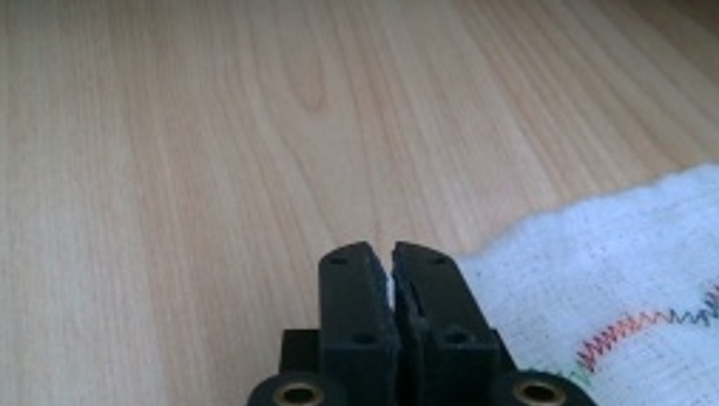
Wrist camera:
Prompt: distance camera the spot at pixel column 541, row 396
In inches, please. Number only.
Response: 2.7

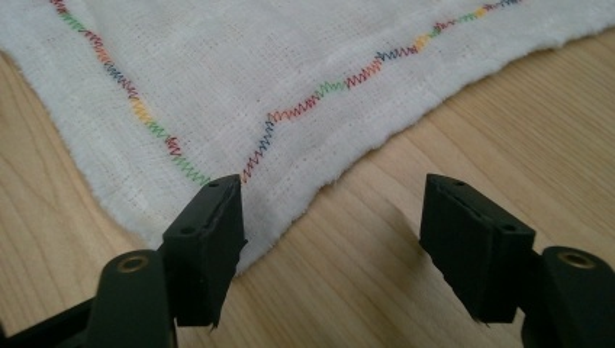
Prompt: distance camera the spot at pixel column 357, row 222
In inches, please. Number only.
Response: 4.4

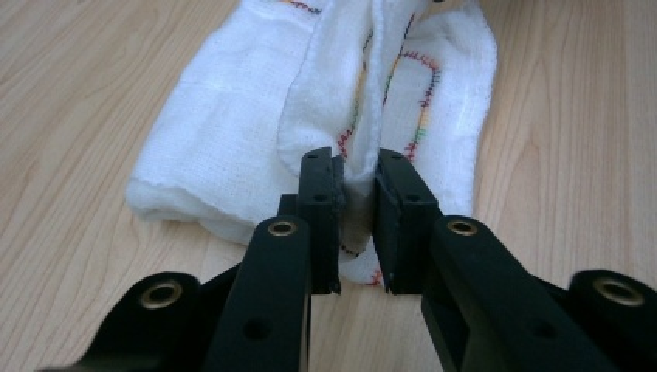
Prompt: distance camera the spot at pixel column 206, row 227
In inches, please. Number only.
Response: 5.6

